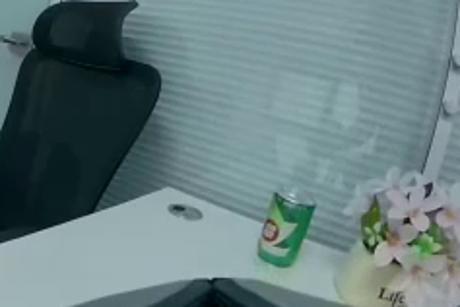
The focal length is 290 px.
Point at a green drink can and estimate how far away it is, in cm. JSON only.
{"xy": [288, 216], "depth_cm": 40.1}
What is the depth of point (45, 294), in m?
0.242
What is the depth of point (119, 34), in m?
0.595
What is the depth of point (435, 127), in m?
0.499
